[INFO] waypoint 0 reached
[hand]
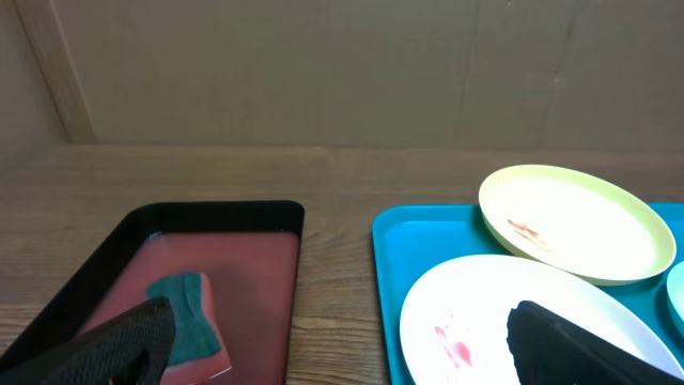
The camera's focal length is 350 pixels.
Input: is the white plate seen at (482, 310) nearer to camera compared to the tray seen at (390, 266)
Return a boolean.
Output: True
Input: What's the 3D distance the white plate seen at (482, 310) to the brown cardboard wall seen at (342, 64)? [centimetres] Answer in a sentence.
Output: Going straight from the white plate seen at (482, 310) to the brown cardboard wall seen at (342, 64) covers 42.4 cm.
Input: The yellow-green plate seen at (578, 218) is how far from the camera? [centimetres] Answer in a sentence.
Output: The range from the camera to the yellow-green plate seen at (578, 218) is 40.2 cm.
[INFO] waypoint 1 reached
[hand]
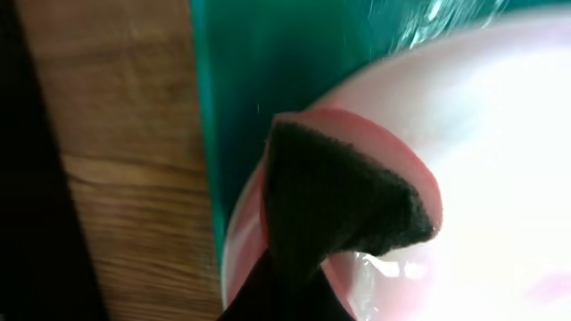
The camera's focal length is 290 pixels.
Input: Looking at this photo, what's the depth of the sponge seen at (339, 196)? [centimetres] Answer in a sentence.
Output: Relative to the camera, the sponge seen at (339, 196) sits at a depth of 7.2 cm.
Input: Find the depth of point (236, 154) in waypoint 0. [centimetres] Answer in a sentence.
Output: Point (236, 154) in waypoint 0 has a depth from the camera of 58.4 cm.
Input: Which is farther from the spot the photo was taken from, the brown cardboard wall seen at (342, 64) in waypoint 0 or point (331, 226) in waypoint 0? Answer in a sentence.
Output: Out of the brown cardboard wall seen at (342, 64) in waypoint 0 and point (331, 226) in waypoint 0, the one further from the camera is the brown cardboard wall seen at (342, 64) in waypoint 0.
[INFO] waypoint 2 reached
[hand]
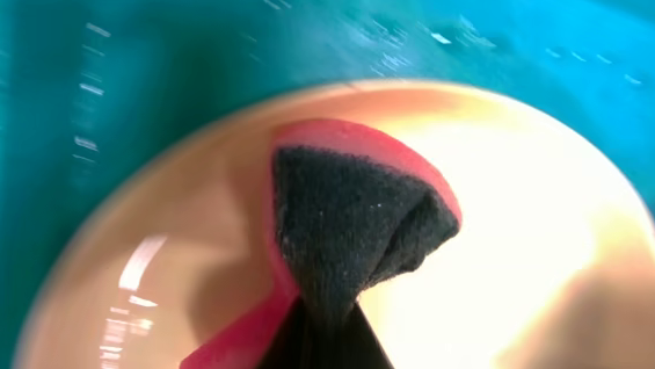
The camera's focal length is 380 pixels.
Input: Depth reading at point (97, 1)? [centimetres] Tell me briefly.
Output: From the lens, point (97, 1) is about 9.0 cm away.
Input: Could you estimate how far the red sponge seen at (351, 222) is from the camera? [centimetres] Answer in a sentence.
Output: In camera coordinates, the red sponge seen at (351, 222) has a depth of 9.3 cm.
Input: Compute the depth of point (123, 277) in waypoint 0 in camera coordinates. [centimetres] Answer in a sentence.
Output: Looking through the camera, point (123, 277) in waypoint 0 is about 32.9 cm away.
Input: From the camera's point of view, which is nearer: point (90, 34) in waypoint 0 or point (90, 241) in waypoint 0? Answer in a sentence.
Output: Looking at point (90, 34) in waypoint 0 and point (90, 241) in waypoint 0, the camera sits closer to point (90, 241) in waypoint 0.
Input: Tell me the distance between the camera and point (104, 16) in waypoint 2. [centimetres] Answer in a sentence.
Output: The distance between the lens and point (104, 16) in waypoint 2 is 9.1 cm.
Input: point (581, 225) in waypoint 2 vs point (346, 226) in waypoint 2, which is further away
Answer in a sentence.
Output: Of the two, point (581, 225) in waypoint 2 and point (346, 226) in waypoint 2, the farther is point (581, 225) in waypoint 2.
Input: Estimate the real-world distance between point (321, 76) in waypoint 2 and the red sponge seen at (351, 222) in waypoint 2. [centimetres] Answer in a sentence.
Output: Point (321, 76) in waypoint 2 and the red sponge seen at (351, 222) in waypoint 2 are 4.1 cm apart.
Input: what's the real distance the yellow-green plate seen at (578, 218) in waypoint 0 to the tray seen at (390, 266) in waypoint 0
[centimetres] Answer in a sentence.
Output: The direct distance between the yellow-green plate seen at (578, 218) in waypoint 0 and the tray seen at (390, 266) in waypoint 0 works out to 24.0 cm.
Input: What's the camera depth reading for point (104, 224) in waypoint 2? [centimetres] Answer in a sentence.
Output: The camera sees point (104, 224) in waypoint 2 at a depth of 10.3 cm.
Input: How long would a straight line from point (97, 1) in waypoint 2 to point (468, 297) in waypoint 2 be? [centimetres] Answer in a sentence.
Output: As the crow flies, point (97, 1) in waypoint 2 to point (468, 297) in waypoint 2 is 13.7 cm.
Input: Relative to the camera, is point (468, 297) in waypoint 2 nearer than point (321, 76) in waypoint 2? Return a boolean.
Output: False
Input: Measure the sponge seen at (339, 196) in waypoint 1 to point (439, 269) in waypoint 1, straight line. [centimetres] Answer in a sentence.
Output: Between the sponge seen at (339, 196) in waypoint 1 and point (439, 269) in waypoint 1, the distance is 6.6 cm.
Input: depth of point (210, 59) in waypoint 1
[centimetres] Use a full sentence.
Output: The distance from the camera to point (210, 59) in waypoint 1 comes out to 10.4 cm.
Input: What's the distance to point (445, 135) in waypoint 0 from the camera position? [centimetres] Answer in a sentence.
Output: The range from the camera to point (445, 135) in waypoint 0 is 60.9 cm.
